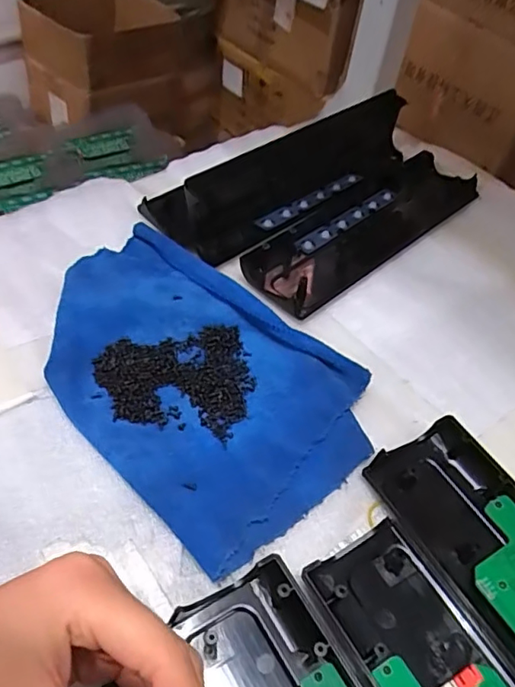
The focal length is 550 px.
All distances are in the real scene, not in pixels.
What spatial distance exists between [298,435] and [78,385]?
142 millimetres

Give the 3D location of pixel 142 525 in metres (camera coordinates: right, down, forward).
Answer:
(-0.064, 0.100, 0.293)

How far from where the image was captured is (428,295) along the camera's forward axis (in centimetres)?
43.3

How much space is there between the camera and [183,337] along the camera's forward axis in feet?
1.249

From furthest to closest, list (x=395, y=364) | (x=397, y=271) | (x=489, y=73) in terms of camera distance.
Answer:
(x=489, y=73) > (x=397, y=271) > (x=395, y=364)

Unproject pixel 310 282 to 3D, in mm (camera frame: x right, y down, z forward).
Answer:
(41, -47, 433)

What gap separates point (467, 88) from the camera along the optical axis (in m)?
1.178

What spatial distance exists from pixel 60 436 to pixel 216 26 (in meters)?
1.534

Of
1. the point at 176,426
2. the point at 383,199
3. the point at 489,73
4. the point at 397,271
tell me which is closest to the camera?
the point at 176,426

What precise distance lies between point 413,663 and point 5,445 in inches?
9.98

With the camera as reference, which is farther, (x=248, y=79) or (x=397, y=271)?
(x=248, y=79)

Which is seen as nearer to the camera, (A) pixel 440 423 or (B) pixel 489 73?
(A) pixel 440 423

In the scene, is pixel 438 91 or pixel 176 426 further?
pixel 438 91

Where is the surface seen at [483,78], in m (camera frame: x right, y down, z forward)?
(0.444, -0.519, 1.141)

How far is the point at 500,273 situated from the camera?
1.494ft

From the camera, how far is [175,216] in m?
0.492

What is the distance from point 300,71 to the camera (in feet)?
4.838

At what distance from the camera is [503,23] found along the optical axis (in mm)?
1082

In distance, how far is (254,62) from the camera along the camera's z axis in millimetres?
1588

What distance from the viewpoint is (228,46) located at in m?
1.552

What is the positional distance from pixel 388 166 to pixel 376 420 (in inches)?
10.78

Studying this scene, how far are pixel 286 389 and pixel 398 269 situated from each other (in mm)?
159

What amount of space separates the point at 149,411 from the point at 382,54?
0.429 m
